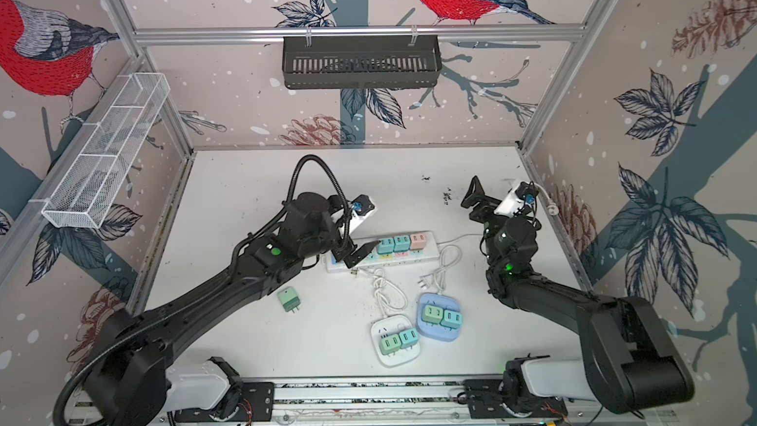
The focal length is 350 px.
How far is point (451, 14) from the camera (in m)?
0.938
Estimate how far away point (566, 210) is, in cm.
106.0
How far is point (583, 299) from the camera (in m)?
0.510
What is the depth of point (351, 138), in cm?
125.9
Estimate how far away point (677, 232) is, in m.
0.687
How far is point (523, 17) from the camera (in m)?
0.936
